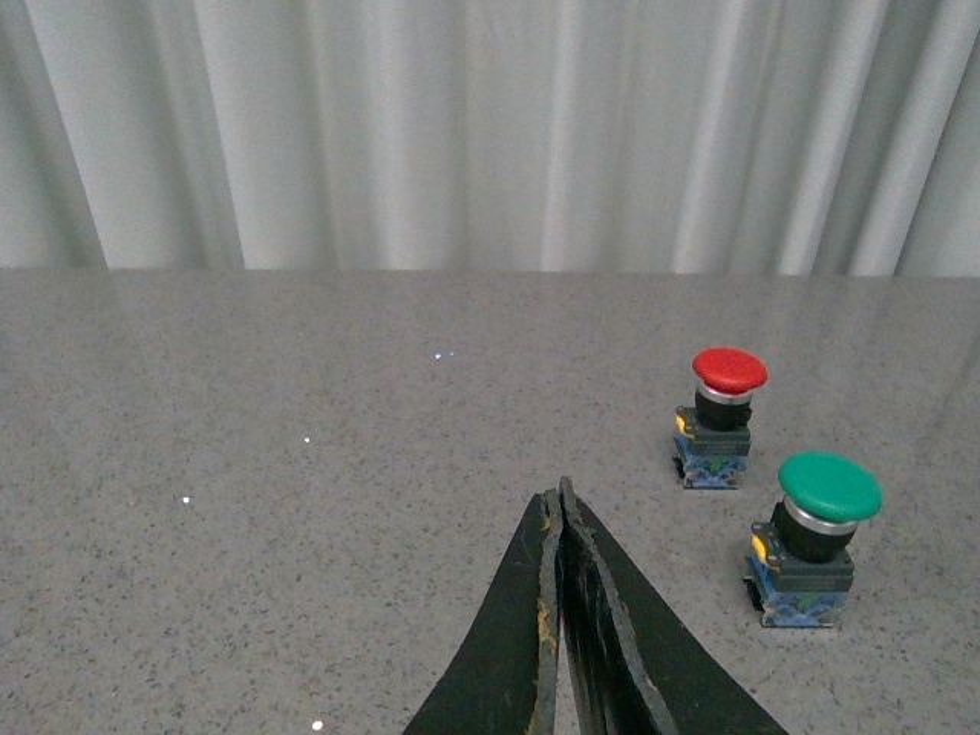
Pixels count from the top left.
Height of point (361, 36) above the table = 225 mm
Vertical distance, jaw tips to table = 164 mm
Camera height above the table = 233 mm
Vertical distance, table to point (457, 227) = 50 mm
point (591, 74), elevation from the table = 195 mm
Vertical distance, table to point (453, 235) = 42 mm
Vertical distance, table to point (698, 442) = 34 mm
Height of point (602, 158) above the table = 120 mm
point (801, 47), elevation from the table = 219 mm
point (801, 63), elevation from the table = 206 mm
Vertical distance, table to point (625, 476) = 0 mm
